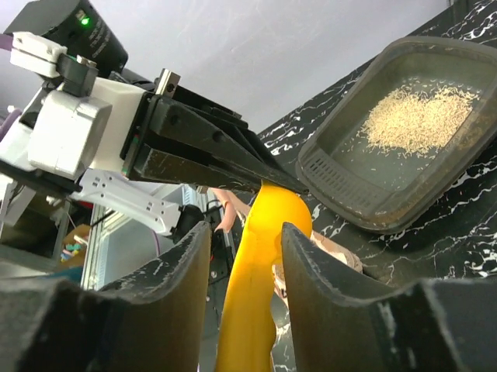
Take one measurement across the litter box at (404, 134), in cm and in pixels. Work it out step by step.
Real size ≈ 34.1 cm
Edge pixels: (338, 214), (479, 44)
Apparent size = √((479 − 338)² + (214 − 44)²) = 221 px
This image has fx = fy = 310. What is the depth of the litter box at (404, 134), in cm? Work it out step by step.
Distance = focal length × real size ÷ apparent size = 310 × 34.1 ÷ 221 = 47.8 cm
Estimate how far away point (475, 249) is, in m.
0.446
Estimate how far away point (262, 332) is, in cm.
15.1
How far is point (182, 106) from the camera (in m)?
0.187
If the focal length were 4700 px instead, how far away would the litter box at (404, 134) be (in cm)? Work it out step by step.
Distance = focal length × real size ÷ apparent size = 4700 × 34.1 ÷ 221 = 725.2 cm
